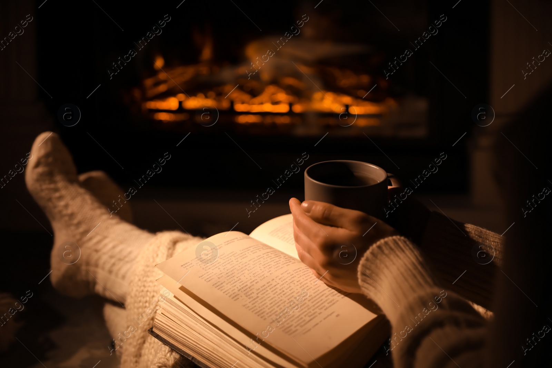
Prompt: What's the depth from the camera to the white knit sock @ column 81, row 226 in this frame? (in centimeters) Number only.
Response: 79.6

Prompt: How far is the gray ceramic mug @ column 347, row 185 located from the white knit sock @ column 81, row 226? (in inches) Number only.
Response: 16.7

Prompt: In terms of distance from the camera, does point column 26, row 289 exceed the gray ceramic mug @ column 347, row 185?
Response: yes

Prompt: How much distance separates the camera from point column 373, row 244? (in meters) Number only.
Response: 0.515

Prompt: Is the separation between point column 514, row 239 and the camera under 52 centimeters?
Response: yes

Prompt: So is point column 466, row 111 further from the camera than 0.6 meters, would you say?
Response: yes

